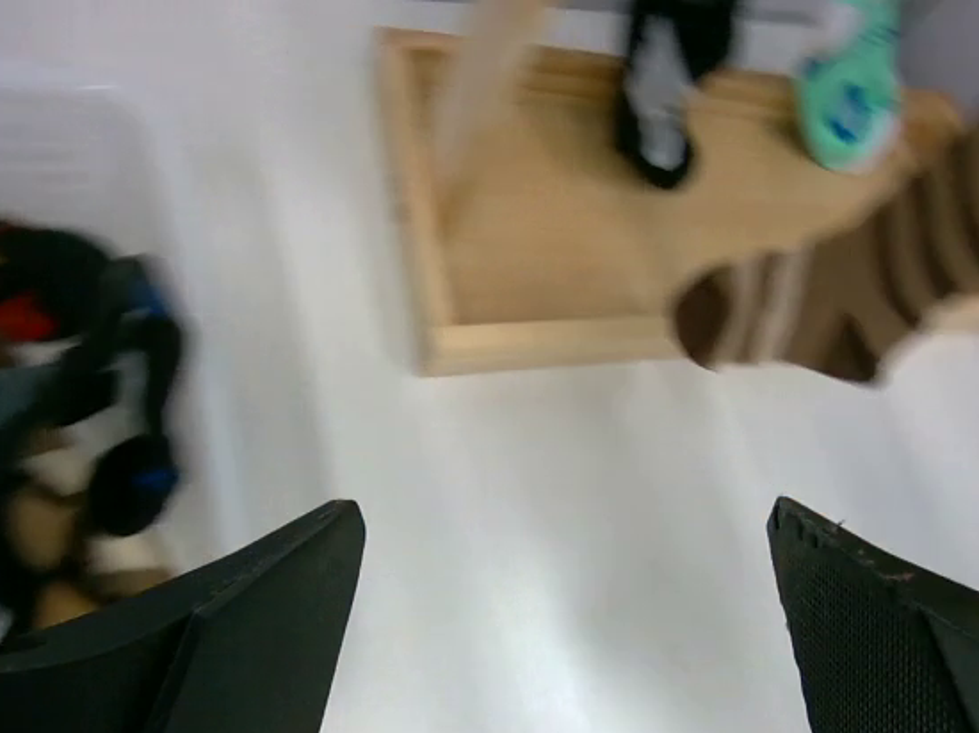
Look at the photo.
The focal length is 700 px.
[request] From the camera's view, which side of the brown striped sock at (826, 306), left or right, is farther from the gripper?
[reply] Right
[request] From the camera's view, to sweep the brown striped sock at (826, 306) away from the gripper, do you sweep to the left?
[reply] No
